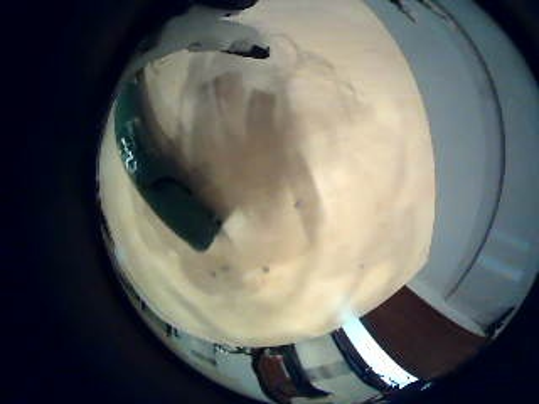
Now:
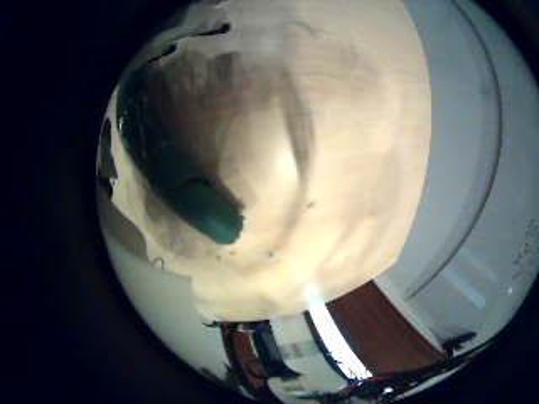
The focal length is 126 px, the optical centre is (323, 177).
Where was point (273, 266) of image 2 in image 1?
[276, 286]
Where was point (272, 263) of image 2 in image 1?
[273, 282]
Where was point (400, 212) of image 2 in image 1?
[416, 205]
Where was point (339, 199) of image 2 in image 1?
[334, 197]
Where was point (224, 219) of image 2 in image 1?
[199, 224]
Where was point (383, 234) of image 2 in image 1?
[403, 234]
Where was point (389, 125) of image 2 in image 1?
[373, 105]
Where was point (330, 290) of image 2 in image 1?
[355, 308]
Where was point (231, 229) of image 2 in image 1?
[206, 235]
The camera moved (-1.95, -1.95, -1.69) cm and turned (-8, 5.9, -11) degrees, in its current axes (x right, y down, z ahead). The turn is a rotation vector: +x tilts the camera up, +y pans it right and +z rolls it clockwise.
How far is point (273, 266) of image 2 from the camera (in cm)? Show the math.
Match in image 1: (276, 286)
Lens distortion: too large to triangulate
Estimated depth ≈ 12.2 cm
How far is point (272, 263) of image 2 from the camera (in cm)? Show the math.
Match in image 1: (273, 282)
Lens distortion: too large to triangulate
Estimated depth ≈ 11.9 cm
